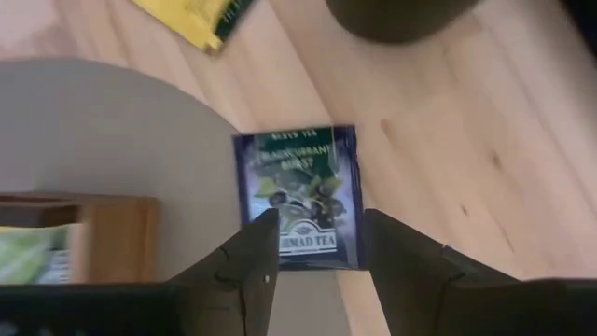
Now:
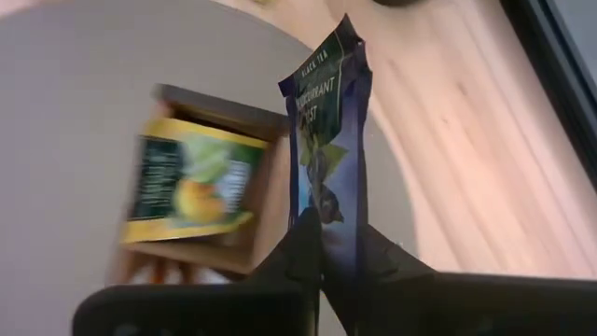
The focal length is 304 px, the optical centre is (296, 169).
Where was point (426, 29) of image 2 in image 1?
[440, 73]
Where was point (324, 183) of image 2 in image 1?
moved
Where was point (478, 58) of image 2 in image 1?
[527, 113]
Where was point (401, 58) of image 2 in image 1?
[399, 117]
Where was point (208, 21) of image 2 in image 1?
[147, 80]
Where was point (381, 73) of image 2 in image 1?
[368, 140]
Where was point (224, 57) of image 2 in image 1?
[163, 124]
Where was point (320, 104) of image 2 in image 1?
moved
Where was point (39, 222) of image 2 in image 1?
out of view
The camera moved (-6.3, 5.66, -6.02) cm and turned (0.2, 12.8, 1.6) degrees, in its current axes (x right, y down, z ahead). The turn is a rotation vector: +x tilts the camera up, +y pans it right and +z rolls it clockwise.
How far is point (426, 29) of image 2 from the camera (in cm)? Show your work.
In image 1: (440, 73)
Lens distortion: small
Without the rotation = (440, 73) rotated by (-0.2, -12.8, -1.6) degrees = (361, 78)
Parallax in x = 361 - 426 = -65 px
Pixels from centre = 361 - 296 = 65 px
Depth = (focal length * move right - pixels from centre * move ahead) / parallax = (304 * (-6.3) - 65 * (-6.02)) / (-65) = (-1915.2 - (-391.3)) / (-65) = -1523.9 / (-65) = 23.4 cm
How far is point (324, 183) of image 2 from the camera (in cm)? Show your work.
In image 1: it moved, so can't triangulate
Estimated depth: about 9.6 cm
